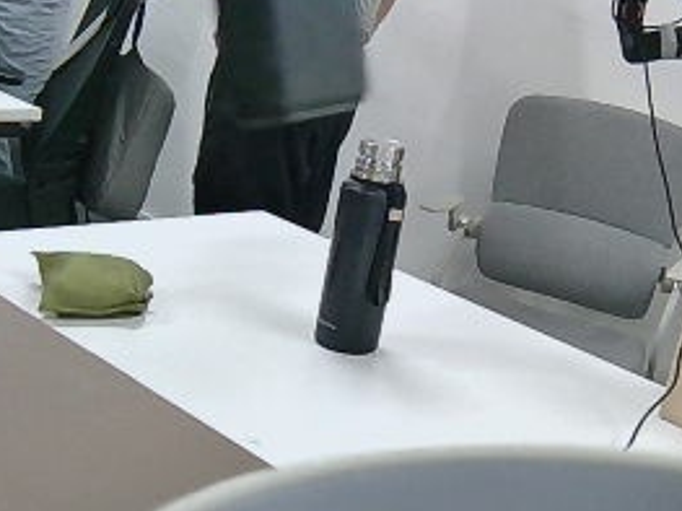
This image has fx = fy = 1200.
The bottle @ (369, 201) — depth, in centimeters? Approximately 122.3cm
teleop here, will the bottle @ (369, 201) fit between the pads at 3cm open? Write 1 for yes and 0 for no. 0
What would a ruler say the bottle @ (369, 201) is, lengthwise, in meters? Approximately 0.226m
